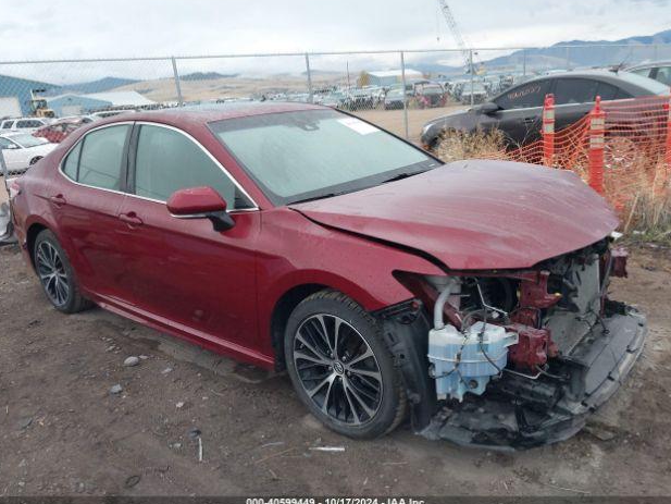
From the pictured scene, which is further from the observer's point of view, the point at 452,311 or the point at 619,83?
the point at 619,83

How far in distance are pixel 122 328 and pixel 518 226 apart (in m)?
3.33

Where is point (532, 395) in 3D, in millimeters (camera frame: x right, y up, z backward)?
(859, -626, -2519)

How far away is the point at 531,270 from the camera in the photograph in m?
2.57

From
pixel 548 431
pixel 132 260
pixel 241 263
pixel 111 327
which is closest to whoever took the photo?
pixel 548 431

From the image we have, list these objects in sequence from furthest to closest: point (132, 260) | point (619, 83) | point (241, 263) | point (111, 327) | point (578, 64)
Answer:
point (578, 64)
point (619, 83)
point (111, 327)
point (132, 260)
point (241, 263)

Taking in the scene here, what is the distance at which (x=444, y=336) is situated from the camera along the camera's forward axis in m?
2.46

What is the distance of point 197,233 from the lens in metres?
3.26

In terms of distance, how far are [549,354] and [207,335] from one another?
1.98 meters

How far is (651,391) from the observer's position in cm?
314

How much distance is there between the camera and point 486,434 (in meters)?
2.50

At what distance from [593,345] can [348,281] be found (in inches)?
52.2

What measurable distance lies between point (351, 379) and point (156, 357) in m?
1.83

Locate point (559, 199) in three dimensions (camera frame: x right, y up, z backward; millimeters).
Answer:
(1191, 278, -3065)

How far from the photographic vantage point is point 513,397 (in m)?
2.57

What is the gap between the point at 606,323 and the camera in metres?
3.16

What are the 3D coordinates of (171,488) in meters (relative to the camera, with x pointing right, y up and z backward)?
(-0.77, -1.10, -2.71)

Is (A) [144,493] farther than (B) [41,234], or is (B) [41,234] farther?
(B) [41,234]

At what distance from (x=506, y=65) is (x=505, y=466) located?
26.1 meters

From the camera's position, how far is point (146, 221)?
357cm

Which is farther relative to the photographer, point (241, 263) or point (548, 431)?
point (241, 263)

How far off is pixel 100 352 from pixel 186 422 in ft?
4.46

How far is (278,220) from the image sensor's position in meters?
2.95
